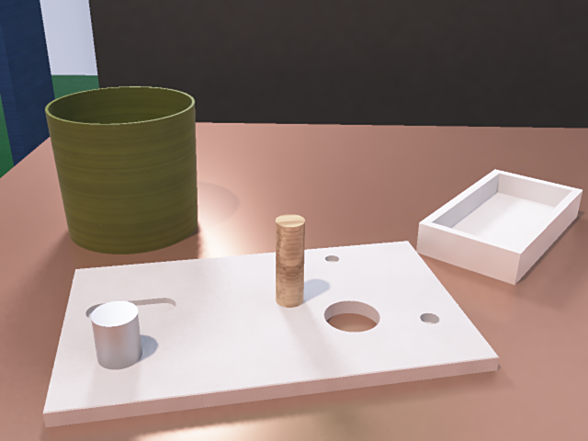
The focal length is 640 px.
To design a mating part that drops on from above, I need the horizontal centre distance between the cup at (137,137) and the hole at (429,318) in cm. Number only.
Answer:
22.0
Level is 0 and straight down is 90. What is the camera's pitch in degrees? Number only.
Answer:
25
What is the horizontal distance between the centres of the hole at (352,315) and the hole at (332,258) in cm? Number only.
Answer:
6.2
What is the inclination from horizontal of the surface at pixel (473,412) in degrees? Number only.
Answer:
0
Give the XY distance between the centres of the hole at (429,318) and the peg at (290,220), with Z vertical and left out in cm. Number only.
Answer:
7.4
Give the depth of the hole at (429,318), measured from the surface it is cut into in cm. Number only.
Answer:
0.6
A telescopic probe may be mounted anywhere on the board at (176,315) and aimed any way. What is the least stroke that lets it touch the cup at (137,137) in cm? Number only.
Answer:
2.8
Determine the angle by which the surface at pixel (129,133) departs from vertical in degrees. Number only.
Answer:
1
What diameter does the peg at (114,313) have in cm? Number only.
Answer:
2.1
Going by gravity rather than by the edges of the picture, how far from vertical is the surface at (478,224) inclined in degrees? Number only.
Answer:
90
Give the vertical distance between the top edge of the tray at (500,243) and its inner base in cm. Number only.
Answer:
1.6
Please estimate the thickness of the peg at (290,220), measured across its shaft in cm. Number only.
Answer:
1.5
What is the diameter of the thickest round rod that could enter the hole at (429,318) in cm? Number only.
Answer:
1.0
